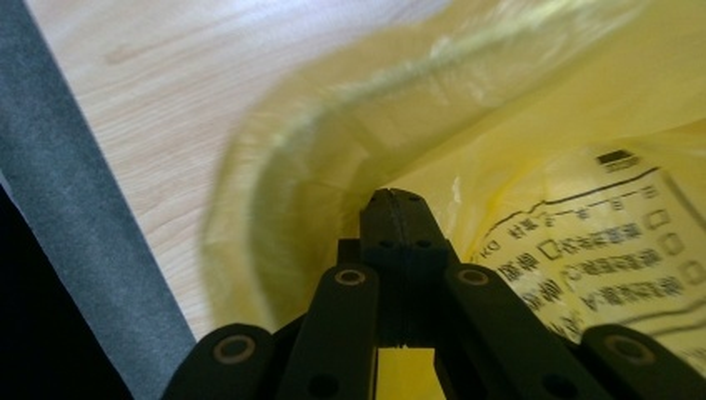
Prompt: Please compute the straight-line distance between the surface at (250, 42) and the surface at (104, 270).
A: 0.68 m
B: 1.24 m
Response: B: 1.24 m

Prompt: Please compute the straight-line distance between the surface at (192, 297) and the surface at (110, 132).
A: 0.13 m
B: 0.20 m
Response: A: 0.13 m

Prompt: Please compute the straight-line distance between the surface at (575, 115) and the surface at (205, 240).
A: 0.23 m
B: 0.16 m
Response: A: 0.23 m

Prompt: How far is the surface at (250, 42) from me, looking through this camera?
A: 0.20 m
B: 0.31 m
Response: A: 0.20 m

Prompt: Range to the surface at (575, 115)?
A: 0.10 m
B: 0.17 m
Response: B: 0.17 m

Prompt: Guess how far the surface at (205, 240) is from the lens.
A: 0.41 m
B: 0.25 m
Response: B: 0.25 m

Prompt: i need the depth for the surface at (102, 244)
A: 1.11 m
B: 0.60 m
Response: A: 1.11 m

